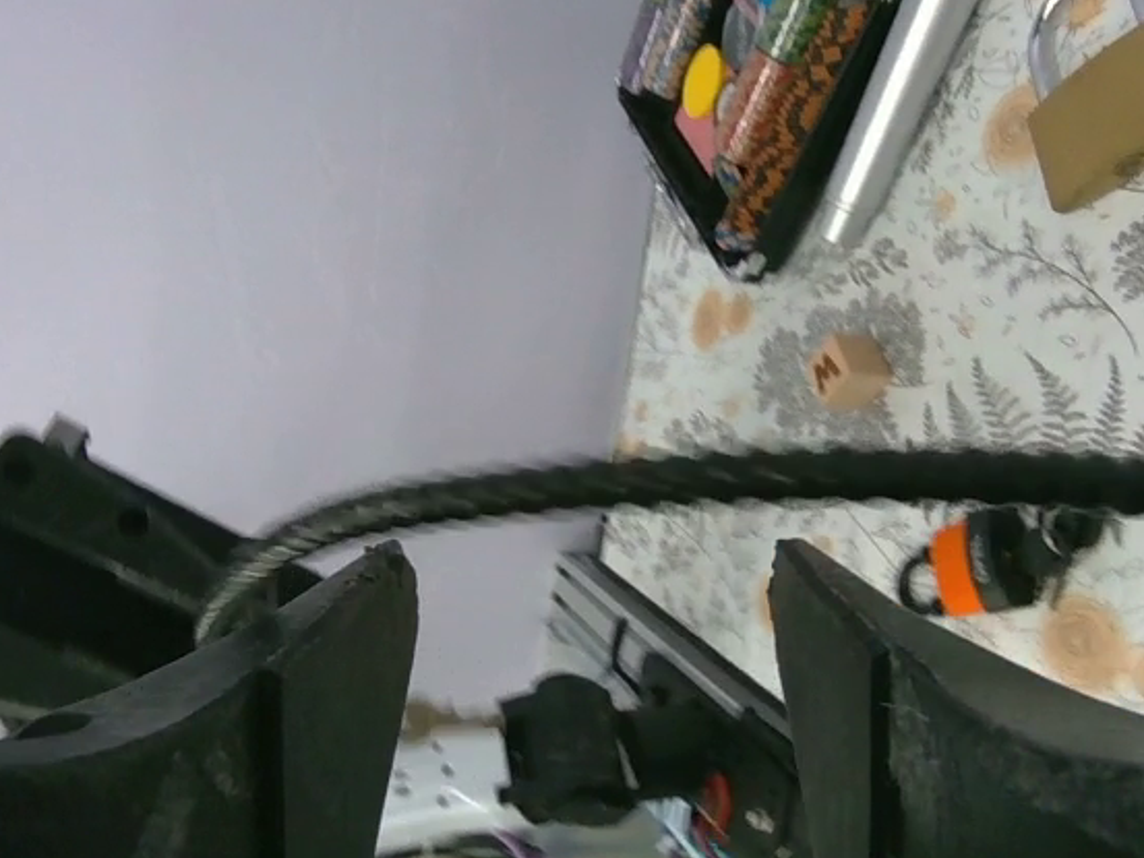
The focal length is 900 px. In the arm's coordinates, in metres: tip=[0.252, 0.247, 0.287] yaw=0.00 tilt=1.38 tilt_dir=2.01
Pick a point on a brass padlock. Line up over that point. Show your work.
Brass padlock: pixel (1128, 108)
Spot straight below the gripper: right of the picture
Gap right in the picture ≈ -0.065 m
Gap up in the picture ≈ 0.192 m
Picture right, in the arm's axes = (cos(yaw), sin(yaw)) = (cos(0.00), sin(0.00)) = (1.000, 0.000)
Picture up, in the arm's axes = (-sin(yaw), cos(yaw)) = (0.000, 1.000)
Move = gap right · picture right + gap up · picture up = -0.065 · (1.000, 0.000) + 0.192 · (0.000, 1.000) = (-0.065, 0.192) m
Target = tip + move = (0.252, 0.247) + (-0.065, 0.192) = (0.187, 0.439) m
Length of the move = √((-0.065)² + 0.192²) = 0.203 m
Lined up before moving (within 0.02 m)? 0.203 ≥ 0.02, so no
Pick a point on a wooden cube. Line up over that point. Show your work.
Wooden cube: pixel (849, 366)
Spot straight below the gripper: right of the picture
Gap right in the picture ≈ -0.225 m
Gap up in the picture ≈ 0.130 m
Picture right, in the arm's axes = (cos(yaw), sin(yaw)) = (cos(0.00), sin(0.00)) = (1.000, 0.000)
Picture up, in the arm's axes = (-sin(yaw), cos(yaw)) = (0.000, 1.000)
Move = gap right · picture right + gap up · picture up = -0.225 · (1.000, 0.000) + 0.130 · (0.000, 1.000) = (-0.225, 0.130) m
Target = tip + move = (0.252, 0.247) + (-0.225, 0.130) = (0.027, 0.377) m
Length of the move = √((-0.225)² + 0.130²) = 0.260 m
Lined up before moving (within 0.02 m)? 0.260 ≥ 0.02, so no
